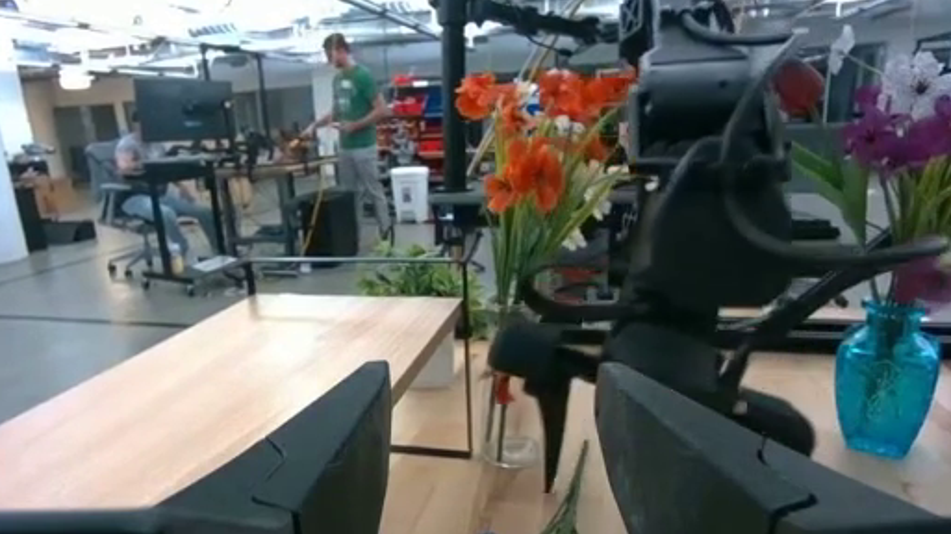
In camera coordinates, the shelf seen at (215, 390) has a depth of 34.3 centimeters.
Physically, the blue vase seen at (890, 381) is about 13.0 centimeters in length.
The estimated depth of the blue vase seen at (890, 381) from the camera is 48.7 centimeters.
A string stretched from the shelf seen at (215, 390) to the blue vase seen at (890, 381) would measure 51.8 centimeters.
